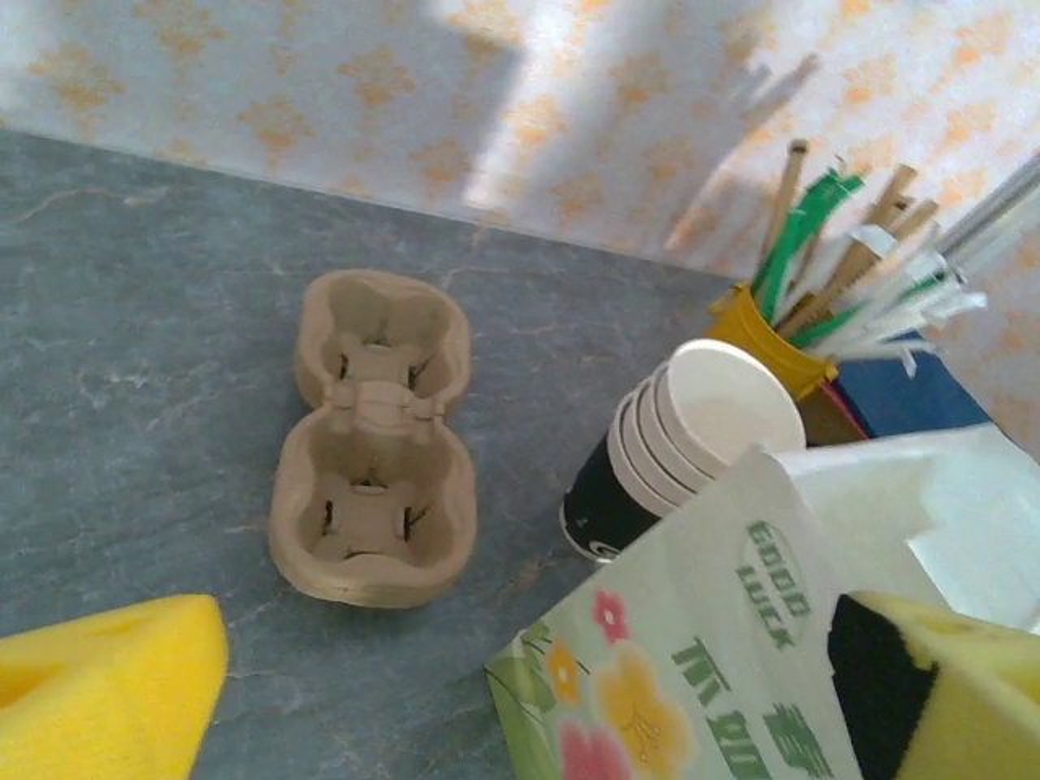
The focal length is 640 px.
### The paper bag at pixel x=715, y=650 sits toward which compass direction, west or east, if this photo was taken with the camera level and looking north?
East

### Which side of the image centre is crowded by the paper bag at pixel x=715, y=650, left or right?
Right

